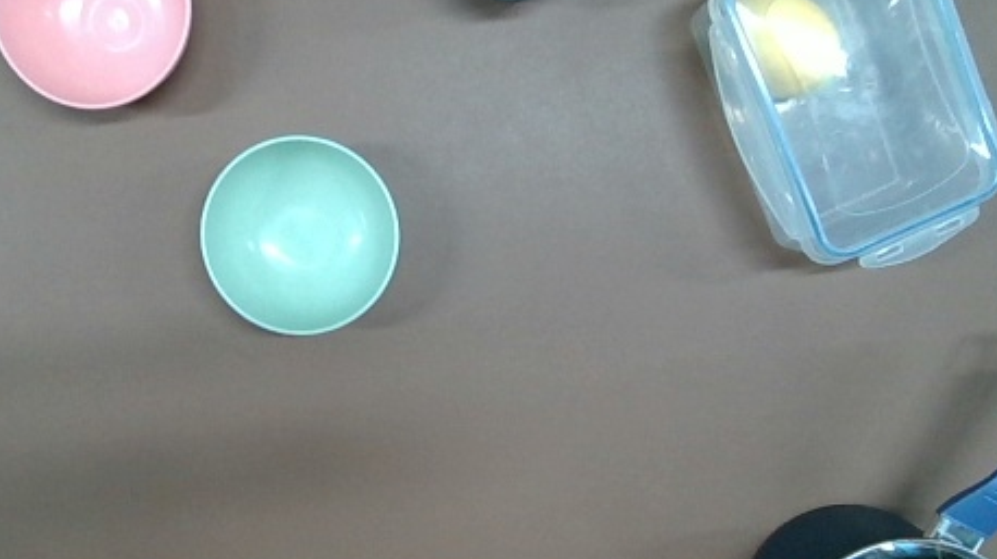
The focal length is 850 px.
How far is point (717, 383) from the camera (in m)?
0.637
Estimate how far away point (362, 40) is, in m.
0.606
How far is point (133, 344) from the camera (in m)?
0.638
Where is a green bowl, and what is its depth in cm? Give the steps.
Location: (301, 225)
Edge pixels: (229, 164), (370, 306)
Span in the image = √((370 − 229)² + (306 − 164)²) = 200 px
Physical span ≈ 14.0 cm
Depth = focal length × physical span / span in the image = 850 × 14.0 / 200 = 59.5 cm
